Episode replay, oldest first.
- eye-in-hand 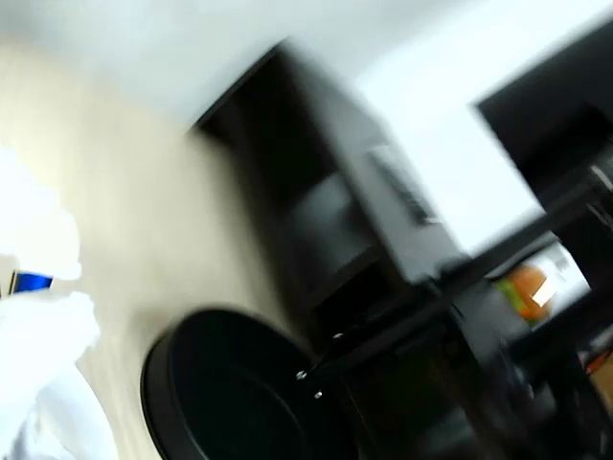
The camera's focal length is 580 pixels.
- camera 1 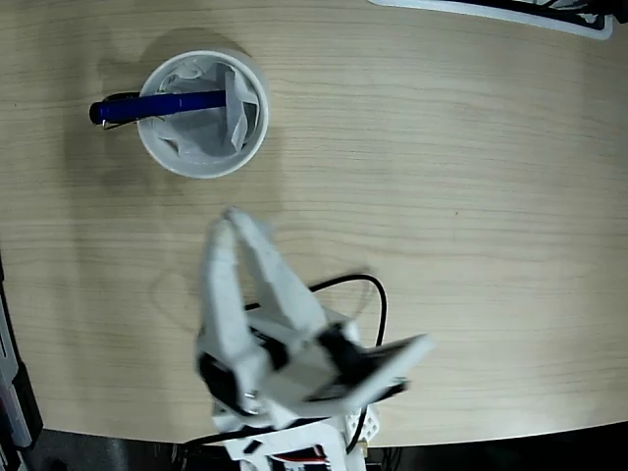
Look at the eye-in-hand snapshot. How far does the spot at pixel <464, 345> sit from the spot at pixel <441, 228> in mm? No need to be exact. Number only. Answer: 243
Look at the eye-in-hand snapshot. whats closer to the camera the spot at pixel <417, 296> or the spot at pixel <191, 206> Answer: spot at pixel <417, 296>
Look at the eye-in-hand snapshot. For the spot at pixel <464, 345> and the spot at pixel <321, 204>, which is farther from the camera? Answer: spot at pixel <321, 204>
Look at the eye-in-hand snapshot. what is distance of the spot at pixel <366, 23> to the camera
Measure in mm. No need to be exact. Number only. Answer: 520
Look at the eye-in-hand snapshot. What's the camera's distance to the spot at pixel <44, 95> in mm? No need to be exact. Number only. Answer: 368
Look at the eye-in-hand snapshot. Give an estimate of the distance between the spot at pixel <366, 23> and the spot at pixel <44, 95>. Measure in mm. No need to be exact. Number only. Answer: 312
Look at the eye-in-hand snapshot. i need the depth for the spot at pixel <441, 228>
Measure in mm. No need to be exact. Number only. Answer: 546
